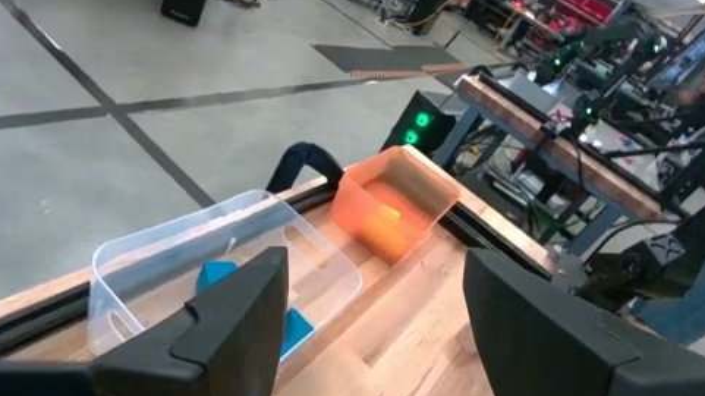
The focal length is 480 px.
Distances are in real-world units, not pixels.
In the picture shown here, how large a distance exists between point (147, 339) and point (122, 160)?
2002 mm

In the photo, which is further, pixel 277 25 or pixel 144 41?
pixel 277 25

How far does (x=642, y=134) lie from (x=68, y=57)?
8.877 ft

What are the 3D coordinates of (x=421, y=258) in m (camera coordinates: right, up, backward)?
(0.093, -0.082, -0.651)

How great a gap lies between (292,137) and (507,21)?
3.958 metres

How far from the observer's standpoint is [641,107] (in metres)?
2.340

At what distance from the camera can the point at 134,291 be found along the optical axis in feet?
1.281

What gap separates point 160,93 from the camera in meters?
2.367

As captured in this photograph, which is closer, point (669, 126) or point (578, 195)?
point (669, 126)

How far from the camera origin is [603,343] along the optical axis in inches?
2.59

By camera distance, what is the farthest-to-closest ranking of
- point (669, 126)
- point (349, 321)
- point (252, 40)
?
1. point (252, 40)
2. point (669, 126)
3. point (349, 321)

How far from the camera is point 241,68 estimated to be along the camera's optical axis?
3.054 m

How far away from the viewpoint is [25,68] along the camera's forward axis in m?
2.005

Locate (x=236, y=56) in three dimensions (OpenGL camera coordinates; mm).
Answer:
(-776, 947, -3140)

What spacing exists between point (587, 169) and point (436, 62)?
13.355ft

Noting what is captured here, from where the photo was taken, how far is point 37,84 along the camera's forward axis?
1.966 metres

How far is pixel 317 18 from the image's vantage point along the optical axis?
4.758m

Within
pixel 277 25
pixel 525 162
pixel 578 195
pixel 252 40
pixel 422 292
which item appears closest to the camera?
pixel 422 292

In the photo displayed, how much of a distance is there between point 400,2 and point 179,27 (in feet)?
11.460

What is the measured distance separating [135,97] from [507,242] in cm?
202.2

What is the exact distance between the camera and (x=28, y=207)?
1.482m

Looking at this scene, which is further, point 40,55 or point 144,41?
point 144,41

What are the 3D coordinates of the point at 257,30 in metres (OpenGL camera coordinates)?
(-0.756, 1.328, -3.709)
